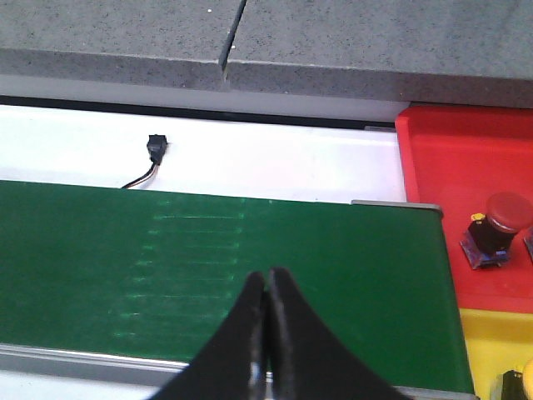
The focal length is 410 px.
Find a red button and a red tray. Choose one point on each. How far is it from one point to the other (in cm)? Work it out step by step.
Red button: pixel (510, 210), depth ≈ 34.7 cm
Red tray: pixel (465, 154), depth ≈ 48.8 cm
Gap across the image ≈ 6.7 cm
Depth gap = 48.8 - 34.7 = 14.1 cm
Straight-line distance = sqrt(gap across the image^2 + depth gap^2) = sqrt(6.7^2 + 14.1^2) = 15.6 cm
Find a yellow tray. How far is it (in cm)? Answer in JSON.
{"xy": [498, 337], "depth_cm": 35.2}
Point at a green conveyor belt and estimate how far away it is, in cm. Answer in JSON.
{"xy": [132, 272], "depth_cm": 32.8}
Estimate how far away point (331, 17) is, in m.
0.513
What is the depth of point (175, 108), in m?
0.546
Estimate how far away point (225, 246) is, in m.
0.341
